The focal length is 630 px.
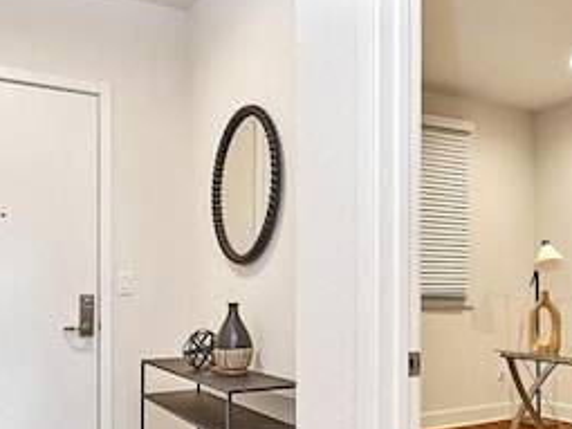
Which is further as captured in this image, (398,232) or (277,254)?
(277,254)

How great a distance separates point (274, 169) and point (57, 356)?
147 centimetres

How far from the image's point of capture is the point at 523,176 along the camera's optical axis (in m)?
5.35

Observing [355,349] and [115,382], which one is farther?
[115,382]

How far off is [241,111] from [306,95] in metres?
1.00

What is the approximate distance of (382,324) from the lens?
141 centimetres

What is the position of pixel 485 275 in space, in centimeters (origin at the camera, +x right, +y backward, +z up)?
(160, -502, -51)

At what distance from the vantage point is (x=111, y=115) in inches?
127

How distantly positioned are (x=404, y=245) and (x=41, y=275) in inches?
83.8

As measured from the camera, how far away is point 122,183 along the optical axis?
3.21 m

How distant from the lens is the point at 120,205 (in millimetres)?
3200

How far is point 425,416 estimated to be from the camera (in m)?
4.50

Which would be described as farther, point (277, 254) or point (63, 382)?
point (63, 382)

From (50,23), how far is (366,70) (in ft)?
7.26

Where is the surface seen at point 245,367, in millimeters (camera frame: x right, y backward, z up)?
(-165, -2497, -628)

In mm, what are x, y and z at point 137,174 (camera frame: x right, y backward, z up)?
(-759, -3257, 191)

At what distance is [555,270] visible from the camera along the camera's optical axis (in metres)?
5.04

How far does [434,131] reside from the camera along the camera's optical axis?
4.86 m

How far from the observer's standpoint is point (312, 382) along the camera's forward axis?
165 centimetres

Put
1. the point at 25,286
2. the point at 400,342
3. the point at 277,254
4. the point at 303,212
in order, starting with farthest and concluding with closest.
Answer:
the point at 25,286 → the point at 277,254 → the point at 303,212 → the point at 400,342

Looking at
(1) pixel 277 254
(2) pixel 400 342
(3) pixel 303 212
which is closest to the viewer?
(2) pixel 400 342

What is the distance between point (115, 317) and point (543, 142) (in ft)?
12.8

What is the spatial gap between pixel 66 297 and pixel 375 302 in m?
2.07
